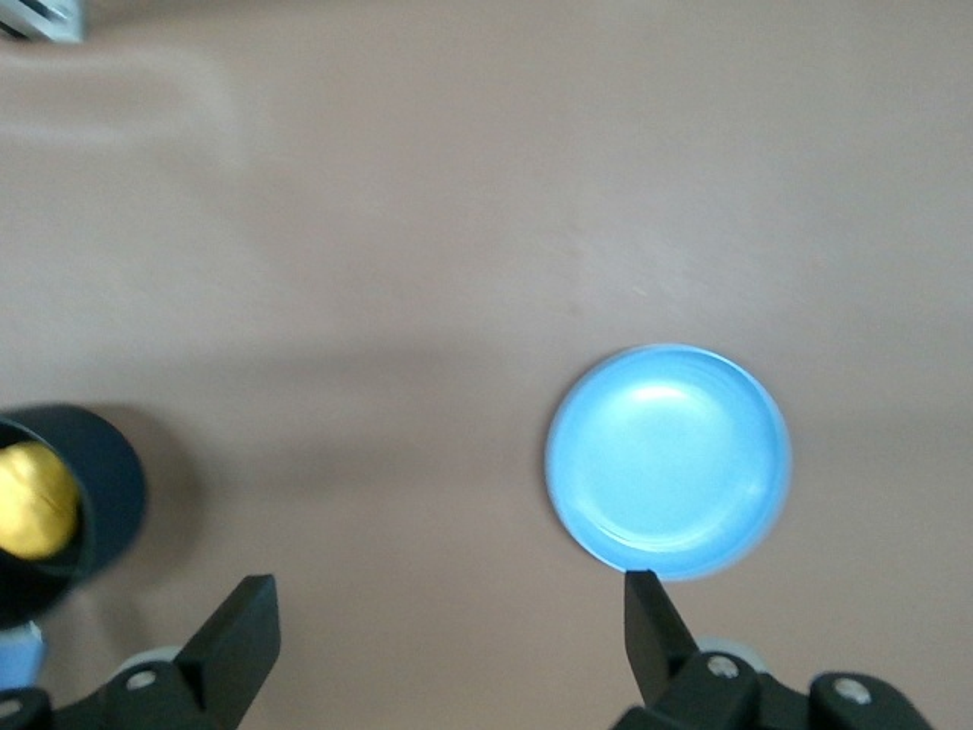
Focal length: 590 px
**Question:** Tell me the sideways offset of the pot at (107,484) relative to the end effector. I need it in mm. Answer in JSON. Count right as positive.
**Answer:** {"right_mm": -292}

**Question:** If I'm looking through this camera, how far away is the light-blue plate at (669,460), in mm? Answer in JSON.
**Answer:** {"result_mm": 500}

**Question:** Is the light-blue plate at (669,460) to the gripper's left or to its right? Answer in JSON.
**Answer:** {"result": "right"}

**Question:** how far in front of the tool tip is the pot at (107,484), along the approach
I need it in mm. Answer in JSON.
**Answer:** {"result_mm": 299}

